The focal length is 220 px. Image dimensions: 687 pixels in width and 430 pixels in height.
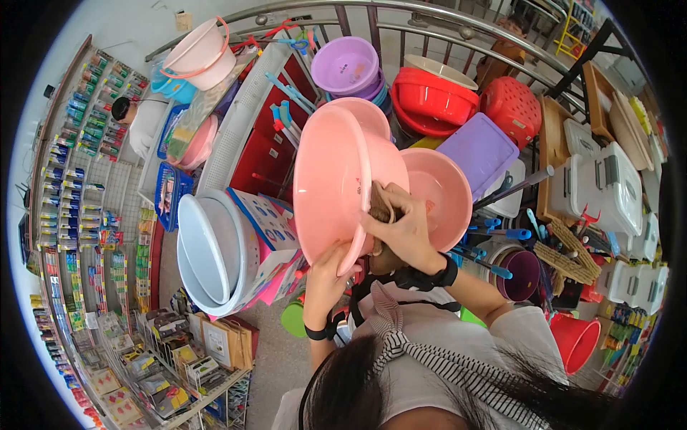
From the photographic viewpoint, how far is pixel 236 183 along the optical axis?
1.007 m

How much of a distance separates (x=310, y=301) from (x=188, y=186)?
0.718 m

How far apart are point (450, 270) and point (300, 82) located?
131.8cm

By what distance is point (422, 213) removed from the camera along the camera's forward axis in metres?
0.279

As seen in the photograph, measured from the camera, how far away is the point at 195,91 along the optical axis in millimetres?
847

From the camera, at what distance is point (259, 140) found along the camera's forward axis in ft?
3.482

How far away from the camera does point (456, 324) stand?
0.258m

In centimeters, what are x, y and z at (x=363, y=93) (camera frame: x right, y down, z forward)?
(10.4, -56.4, 93.2)

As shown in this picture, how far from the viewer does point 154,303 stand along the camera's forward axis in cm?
164.8

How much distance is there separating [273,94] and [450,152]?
0.916 metres

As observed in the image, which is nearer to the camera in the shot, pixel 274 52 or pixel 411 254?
pixel 411 254

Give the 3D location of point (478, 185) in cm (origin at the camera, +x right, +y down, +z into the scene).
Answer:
(53.4, -10.4, 73.2)

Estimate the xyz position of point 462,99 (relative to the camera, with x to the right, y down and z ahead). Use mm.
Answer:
(478, -447, 688)

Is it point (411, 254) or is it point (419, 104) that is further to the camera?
point (419, 104)

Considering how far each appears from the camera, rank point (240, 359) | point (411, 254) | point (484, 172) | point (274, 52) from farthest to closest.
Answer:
point (240, 359), point (274, 52), point (484, 172), point (411, 254)

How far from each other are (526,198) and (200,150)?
154.3 cm

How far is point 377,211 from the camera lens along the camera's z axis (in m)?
0.285

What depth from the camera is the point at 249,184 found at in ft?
3.673

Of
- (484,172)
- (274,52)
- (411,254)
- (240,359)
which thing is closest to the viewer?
(411,254)

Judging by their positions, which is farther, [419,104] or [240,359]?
[240,359]

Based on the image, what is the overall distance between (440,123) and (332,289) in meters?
0.845

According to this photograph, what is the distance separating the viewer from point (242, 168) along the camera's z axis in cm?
102.3

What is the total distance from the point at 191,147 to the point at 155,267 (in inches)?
72.51
